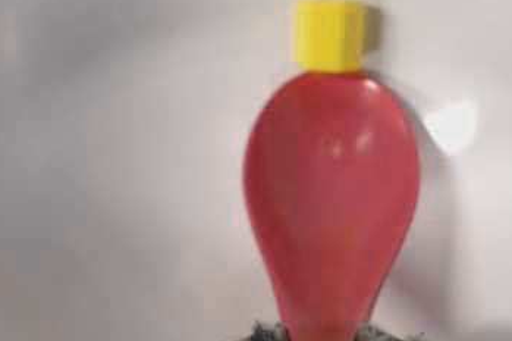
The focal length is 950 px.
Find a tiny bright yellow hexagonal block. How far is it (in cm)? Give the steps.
Location: (329, 33)
Opposite edges: (295, 36), (363, 36)
Span in pixels = 363 - 295 = 68 px
Physical span ≈ 1.5 cm
Depth = focal length * physical span / span in pixels = 950 * 1.5 / 68 = 21.0 cm
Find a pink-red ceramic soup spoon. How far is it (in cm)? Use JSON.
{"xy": [332, 225], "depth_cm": 18.5}
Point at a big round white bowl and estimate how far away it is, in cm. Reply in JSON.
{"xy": [53, 137], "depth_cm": 20.8}
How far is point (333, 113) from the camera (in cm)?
21.1
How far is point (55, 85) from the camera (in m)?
0.21
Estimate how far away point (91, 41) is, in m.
0.21
